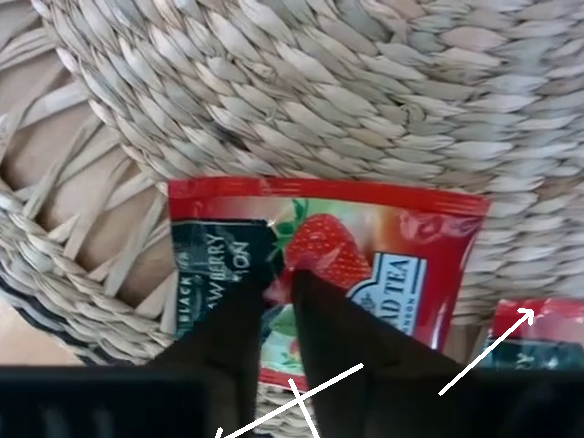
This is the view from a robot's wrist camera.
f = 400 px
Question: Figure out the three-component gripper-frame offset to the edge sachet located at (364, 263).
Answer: 1.9 centimetres right, 1.3 centimetres up and 1.0 centimetres back

